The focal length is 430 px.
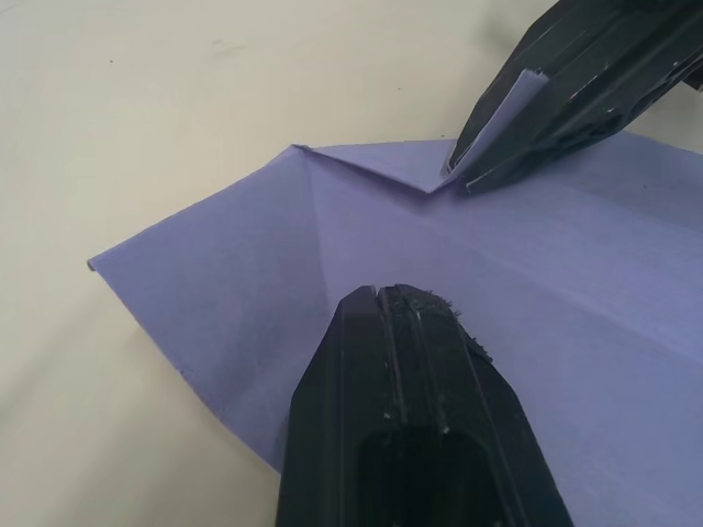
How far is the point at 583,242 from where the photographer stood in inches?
4.23

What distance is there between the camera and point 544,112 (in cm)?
9.8

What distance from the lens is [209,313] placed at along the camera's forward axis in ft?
0.27

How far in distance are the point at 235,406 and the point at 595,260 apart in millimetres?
89

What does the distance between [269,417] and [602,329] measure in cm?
7.3

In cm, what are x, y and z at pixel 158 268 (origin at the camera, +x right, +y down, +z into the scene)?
(-3.8, 0.1, 8.5)

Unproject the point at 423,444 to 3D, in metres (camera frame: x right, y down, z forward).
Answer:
(0.009, 0.023, 0.054)

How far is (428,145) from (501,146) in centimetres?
2.9

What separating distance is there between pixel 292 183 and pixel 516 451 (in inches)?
3.27

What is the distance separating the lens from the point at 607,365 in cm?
9.0

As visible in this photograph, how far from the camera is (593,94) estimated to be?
0.09 metres

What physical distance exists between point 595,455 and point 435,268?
50 millimetres

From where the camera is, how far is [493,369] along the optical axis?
6.6 cm

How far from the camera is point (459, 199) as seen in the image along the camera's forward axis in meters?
0.11

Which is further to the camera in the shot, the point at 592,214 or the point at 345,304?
the point at 592,214

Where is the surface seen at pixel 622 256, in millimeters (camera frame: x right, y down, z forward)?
(66, -2, 105)

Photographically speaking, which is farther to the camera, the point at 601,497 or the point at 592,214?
the point at 592,214

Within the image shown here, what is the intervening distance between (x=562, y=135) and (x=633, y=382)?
0.06m

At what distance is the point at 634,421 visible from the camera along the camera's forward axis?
83mm

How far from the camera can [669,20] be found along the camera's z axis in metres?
0.09

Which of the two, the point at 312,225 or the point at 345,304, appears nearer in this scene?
the point at 345,304
